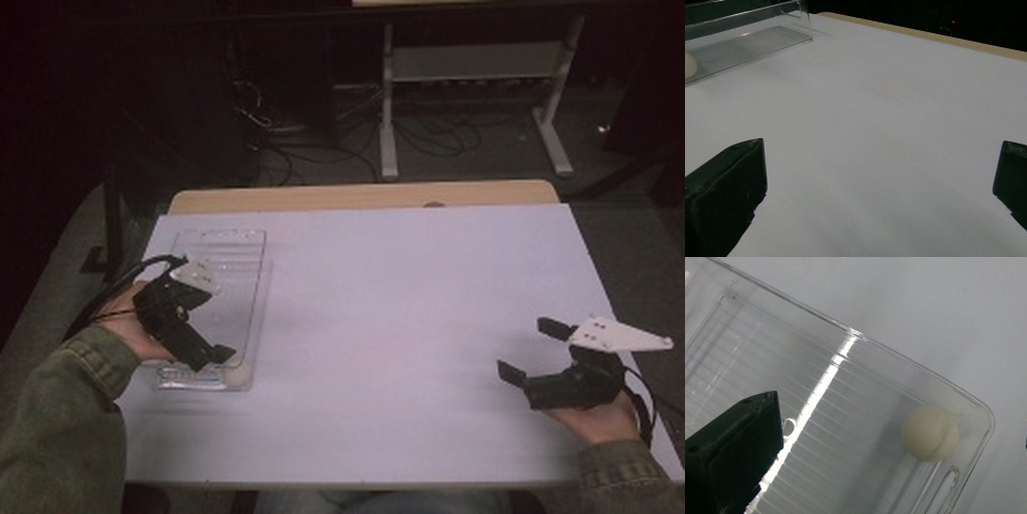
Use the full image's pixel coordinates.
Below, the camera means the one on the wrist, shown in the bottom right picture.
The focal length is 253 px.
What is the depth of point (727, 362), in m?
0.235
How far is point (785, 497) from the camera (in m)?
0.208
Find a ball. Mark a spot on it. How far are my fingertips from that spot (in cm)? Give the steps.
Where the fingertips would meet: pixel (903, 400), depth ≈ 11.4 cm
Ball: pixel (930, 433), depth ≈ 16.5 cm
Forward = object depth − fingertip depth = 16.5 − 11.4 = 5.1 cm
Right of the fingertips ≈ 2.2 cm
Down from the fingertips ≈ 2.5 cm
Straight-line distance = √(forward² + right² + down²) = √(5.1² + 2.2² + 2.5²) = 6.1 cm
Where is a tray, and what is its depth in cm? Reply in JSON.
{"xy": [770, 361], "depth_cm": 23.1}
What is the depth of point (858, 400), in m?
0.218
